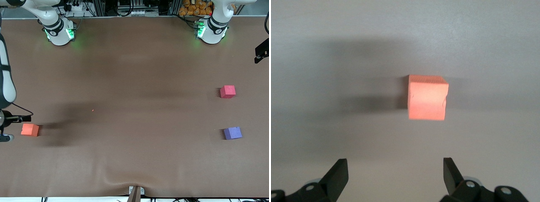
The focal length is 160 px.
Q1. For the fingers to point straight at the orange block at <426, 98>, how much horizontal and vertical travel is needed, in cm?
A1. right 4.3 and up 5.4

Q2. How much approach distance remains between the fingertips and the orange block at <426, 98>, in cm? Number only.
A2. 9.5

